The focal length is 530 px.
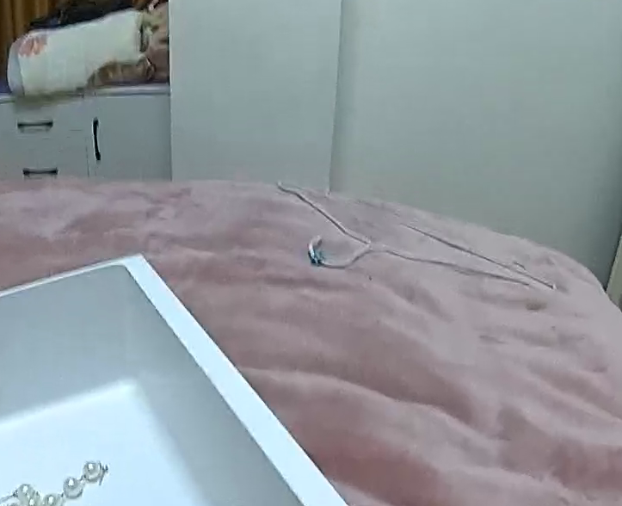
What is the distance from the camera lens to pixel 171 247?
21.45 inches

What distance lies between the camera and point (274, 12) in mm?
1112

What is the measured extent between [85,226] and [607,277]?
1.394m

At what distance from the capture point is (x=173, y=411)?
294 millimetres

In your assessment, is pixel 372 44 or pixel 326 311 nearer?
pixel 326 311

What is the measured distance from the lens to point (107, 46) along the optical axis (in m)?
1.423

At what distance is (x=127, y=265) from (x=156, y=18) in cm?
142.8

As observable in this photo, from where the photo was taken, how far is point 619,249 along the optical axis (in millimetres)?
1284

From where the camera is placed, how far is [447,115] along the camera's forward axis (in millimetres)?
1241

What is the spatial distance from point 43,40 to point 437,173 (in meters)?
1.205

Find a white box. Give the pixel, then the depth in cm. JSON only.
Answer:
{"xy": [224, 369], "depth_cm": 23.9}

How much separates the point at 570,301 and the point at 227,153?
89.5cm

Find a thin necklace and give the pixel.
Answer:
(353, 249)

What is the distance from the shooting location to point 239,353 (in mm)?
399

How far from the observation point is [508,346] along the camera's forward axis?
1.502 ft

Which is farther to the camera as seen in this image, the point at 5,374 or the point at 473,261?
the point at 473,261

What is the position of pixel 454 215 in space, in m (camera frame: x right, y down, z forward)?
(0.374, -0.109, 1.343)

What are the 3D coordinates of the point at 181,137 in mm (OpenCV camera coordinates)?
(-294, -285, 1230)

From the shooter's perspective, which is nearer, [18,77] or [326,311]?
[326,311]
